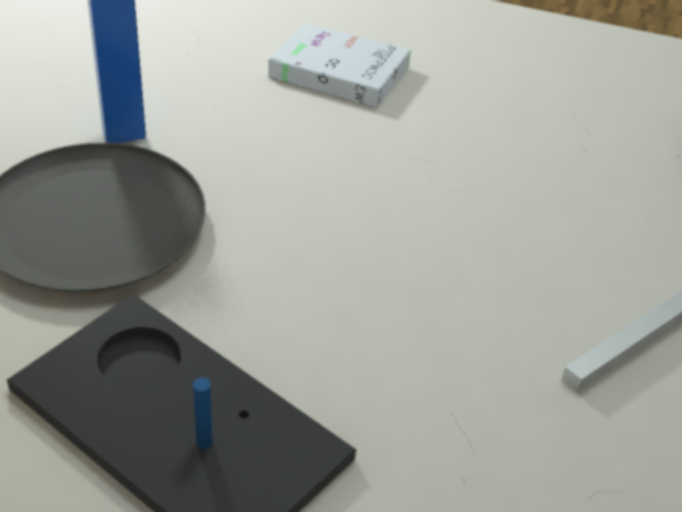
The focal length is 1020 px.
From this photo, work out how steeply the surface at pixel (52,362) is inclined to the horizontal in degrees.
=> 0
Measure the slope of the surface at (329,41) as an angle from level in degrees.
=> 0
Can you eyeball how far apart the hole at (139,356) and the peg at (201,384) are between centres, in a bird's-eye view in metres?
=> 0.066
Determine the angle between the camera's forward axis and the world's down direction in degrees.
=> 49
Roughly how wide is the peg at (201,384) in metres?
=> 0.008
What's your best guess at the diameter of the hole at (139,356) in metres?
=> 0.044
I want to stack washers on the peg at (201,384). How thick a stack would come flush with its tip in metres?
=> 0.042
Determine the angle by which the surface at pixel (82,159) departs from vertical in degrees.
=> 70
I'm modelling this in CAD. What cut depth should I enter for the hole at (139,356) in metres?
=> 0.007
